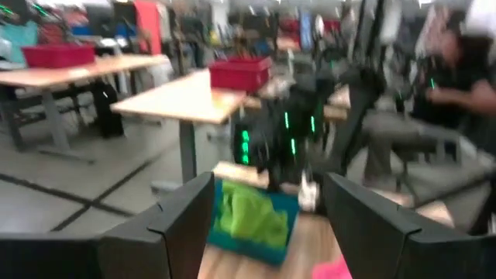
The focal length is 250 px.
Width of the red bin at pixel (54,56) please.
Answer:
23.4 centimetres
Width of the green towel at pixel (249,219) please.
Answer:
11.7 centimetres
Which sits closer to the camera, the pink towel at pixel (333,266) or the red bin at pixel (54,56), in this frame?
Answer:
the pink towel
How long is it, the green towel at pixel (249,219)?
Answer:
17.3 centimetres
